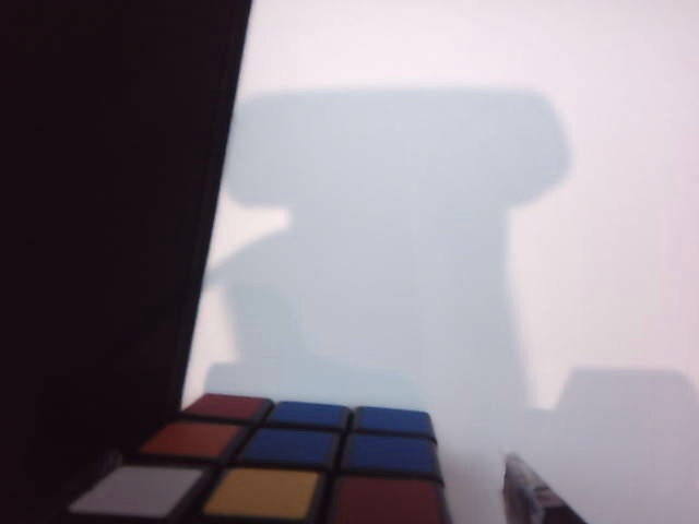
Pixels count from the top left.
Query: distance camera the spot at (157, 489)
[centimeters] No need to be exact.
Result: 8 centimeters.
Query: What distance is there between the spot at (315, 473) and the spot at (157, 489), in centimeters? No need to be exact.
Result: 3 centimeters.
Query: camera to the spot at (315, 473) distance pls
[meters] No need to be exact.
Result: 0.09 meters.
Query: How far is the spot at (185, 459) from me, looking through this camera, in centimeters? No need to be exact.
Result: 9 centimeters.
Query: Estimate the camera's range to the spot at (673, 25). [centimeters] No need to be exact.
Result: 12 centimeters.
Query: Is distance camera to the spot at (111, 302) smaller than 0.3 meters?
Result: Yes.
